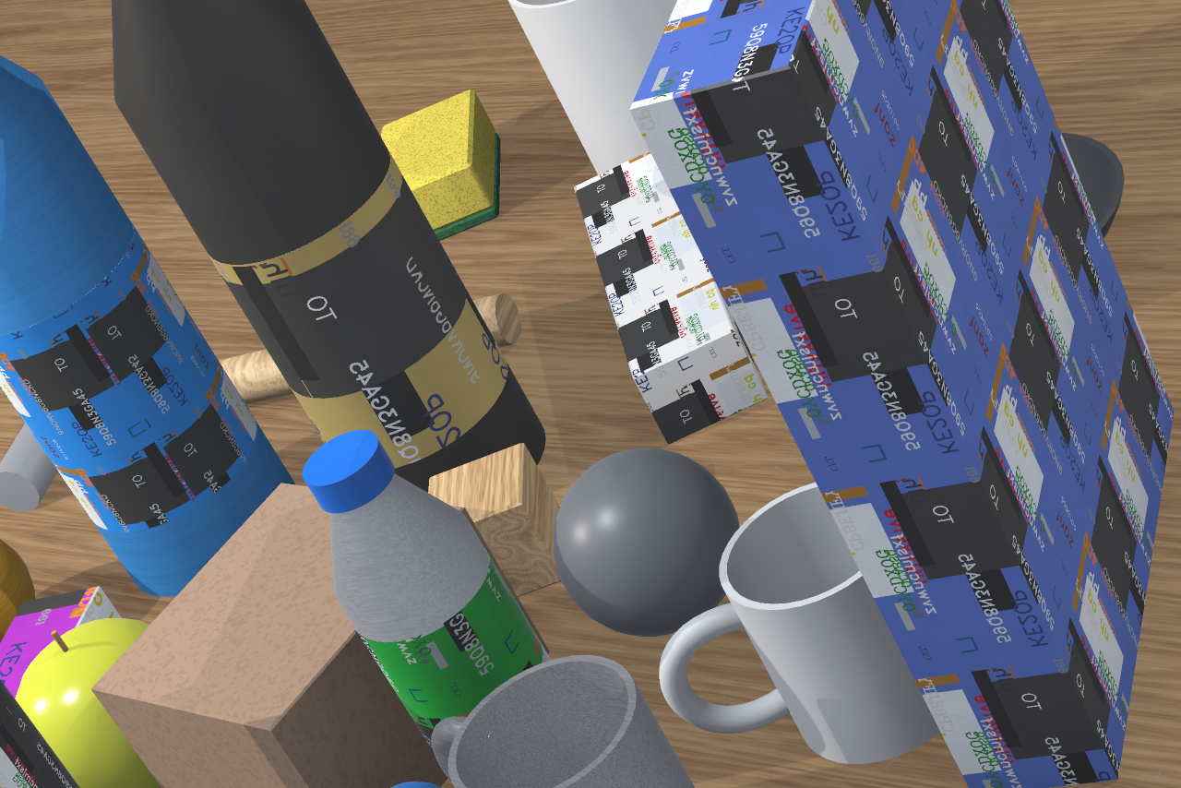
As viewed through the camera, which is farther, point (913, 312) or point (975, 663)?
point (975, 663)

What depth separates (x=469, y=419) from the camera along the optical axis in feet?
3.898

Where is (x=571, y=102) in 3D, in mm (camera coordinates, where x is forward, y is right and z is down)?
(1371, -9, -145)

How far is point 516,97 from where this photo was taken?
60.34 inches

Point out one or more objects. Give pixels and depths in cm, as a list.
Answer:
- sponge [449, 161]: 141.9 cm
- box [666, 302]: 120.6 cm

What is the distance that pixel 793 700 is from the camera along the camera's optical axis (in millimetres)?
971

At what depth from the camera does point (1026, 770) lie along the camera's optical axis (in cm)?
92.0

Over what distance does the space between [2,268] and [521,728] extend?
13.40 inches

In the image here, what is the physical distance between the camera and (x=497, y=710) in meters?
0.969

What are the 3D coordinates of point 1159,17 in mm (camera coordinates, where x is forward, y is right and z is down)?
(1297, 268, -177)

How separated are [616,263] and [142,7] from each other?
0.871 feet

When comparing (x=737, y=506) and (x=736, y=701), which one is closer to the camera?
(x=736, y=701)

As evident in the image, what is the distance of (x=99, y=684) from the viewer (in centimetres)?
107.7

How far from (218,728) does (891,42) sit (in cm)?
37.7

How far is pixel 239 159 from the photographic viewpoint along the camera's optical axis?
1106mm

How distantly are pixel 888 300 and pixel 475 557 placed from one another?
23.7 cm

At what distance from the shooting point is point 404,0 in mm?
1714

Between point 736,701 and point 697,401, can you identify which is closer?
point 736,701
